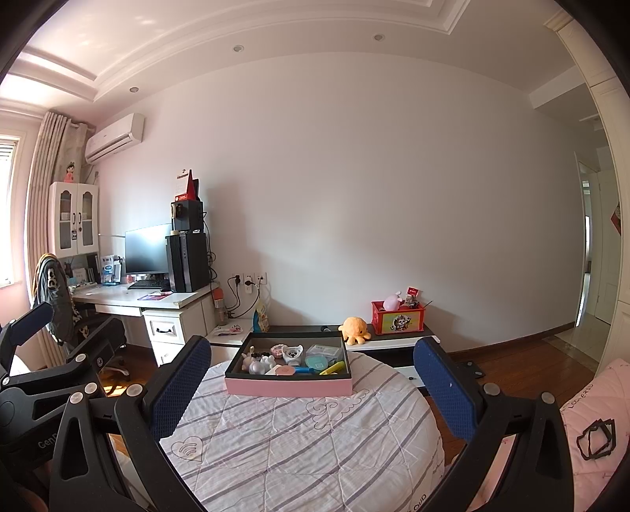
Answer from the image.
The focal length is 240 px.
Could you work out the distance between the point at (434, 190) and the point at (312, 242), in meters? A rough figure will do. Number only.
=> 1.0
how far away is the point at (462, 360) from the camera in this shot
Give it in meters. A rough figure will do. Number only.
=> 1.6
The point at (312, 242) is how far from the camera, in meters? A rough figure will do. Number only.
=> 1.6
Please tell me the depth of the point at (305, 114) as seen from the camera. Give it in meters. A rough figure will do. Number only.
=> 1.5
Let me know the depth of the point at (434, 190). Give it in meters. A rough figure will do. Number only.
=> 1.5
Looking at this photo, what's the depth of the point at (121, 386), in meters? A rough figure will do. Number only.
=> 1.3
